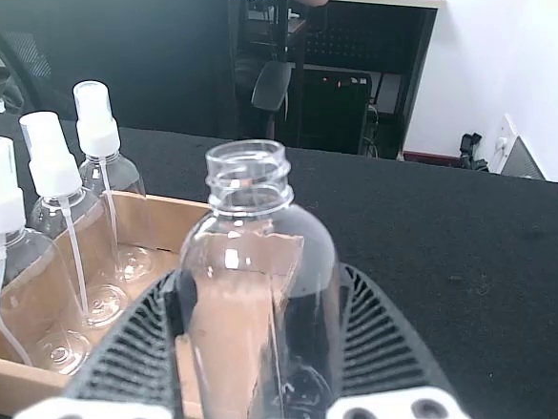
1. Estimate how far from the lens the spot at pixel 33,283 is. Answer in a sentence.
It's 22.1 centimeters away.
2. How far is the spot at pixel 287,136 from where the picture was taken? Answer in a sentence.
The spot at pixel 287,136 sits about 145.1 centimeters away.
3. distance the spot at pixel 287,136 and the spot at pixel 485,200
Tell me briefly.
About 107.6 centimeters.
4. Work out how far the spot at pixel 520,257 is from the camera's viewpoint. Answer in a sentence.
It's roughly 35.3 centimeters from the lens.
